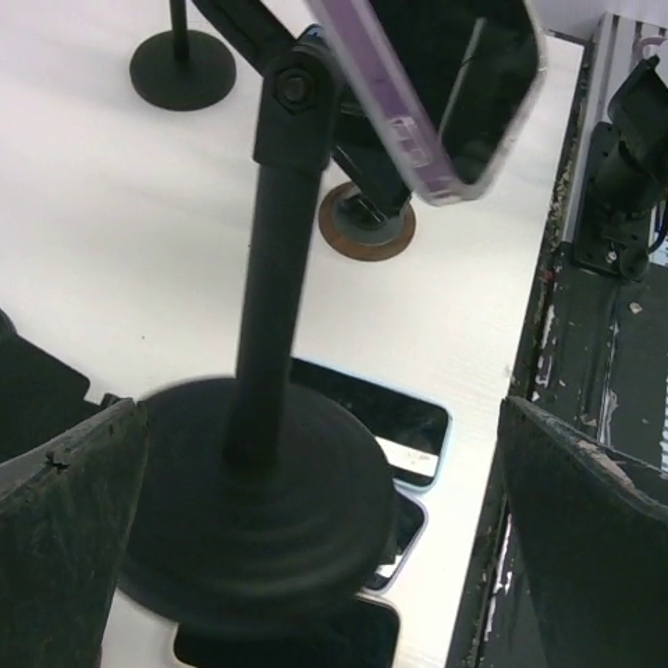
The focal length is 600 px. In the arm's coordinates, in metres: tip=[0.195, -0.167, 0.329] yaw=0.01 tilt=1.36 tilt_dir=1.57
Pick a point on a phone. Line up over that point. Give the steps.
Phone: pixel (411, 511)
Going straight down, the gripper lands at: (314, 483)
Gap right in the image ≈ 0.075 m
Gap up in the image ≈ 0.035 m, ignoring height (the point only appears below the landing spot because of the viewpoint)
Image right, in the arm's axes = (cos(yaw), sin(yaw)) = (cos(0.01), sin(0.01)) = (1.000, 0.010)
Image up, in the arm's axes = (-sin(yaw), cos(yaw)) = (-0.010, 1.000)
Move = gap right × image right + gap up × image up = 0.075 × (1.000, 0.010) + 0.035 × (-0.010, 1.000) = (0.075, 0.036) m
New position = tip + move = (0.195, -0.167) + (0.075, 0.036) = (0.270, -0.131) m
Distance to move = √(0.075² + 0.036²) = 0.083 m
Lined up before the move (within 0.02 m)? 0.083 ≥ 0.02, so no
